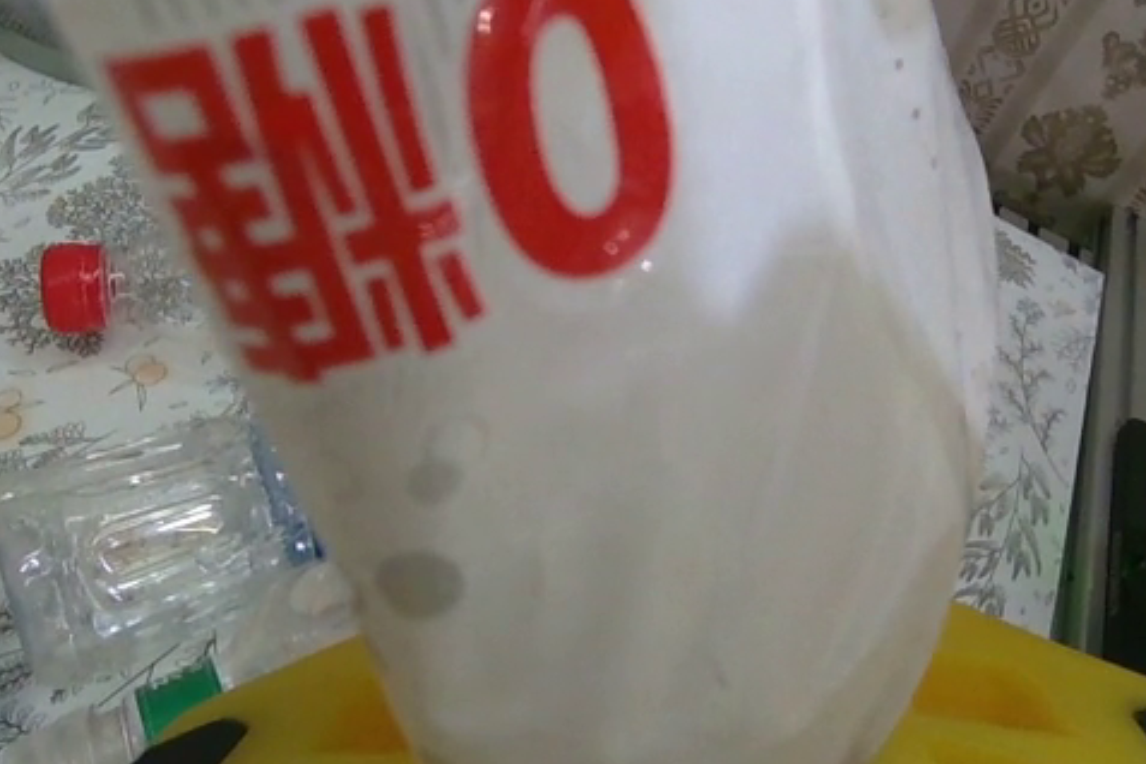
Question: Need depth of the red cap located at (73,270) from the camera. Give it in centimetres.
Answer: 32.0 cm

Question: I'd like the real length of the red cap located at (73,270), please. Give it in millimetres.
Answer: 31 mm

